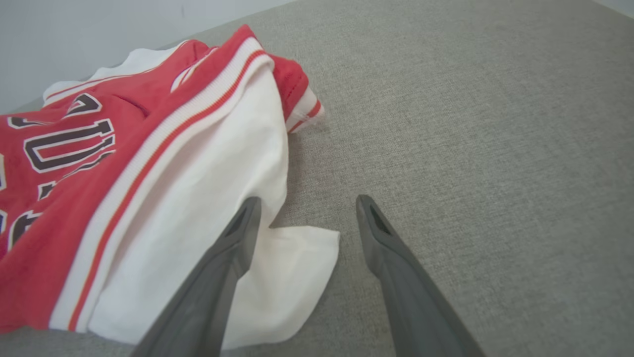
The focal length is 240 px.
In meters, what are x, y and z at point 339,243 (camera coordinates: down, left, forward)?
(0.021, -0.010, 0.113)

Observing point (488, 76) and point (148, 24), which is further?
point (148, 24)

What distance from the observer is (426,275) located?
7.2 centimetres

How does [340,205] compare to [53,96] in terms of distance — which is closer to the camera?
[340,205]

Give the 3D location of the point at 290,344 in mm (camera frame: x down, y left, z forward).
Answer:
(60, 11, 98)

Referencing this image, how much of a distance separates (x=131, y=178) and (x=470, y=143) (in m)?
0.162

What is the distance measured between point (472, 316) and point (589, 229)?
0.205 ft

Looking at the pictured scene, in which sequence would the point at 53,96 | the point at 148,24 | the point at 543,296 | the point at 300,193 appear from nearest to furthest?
the point at 543,296
the point at 300,193
the point at 53,96
the point at 148,24

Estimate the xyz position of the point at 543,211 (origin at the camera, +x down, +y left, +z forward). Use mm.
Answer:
(6, -97, 102)

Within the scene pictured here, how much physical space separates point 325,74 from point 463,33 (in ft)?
0.360

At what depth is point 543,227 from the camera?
0.325 feet

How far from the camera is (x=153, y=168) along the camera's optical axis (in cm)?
10.3

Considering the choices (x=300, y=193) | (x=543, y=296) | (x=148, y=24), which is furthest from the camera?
(x=148, y=24)

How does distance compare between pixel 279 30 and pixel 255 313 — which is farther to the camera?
pixel 279 30

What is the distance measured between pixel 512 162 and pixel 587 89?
76 mm

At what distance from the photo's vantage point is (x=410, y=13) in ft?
0.691

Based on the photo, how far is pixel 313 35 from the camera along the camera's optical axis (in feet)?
0.705

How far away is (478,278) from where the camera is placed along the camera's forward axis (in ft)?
0.310

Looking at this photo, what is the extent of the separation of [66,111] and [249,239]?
0.204m

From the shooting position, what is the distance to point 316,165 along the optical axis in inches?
5.35

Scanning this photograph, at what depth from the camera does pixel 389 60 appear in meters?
0.173

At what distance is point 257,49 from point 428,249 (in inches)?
4.85

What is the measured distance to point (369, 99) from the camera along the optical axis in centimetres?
15.4
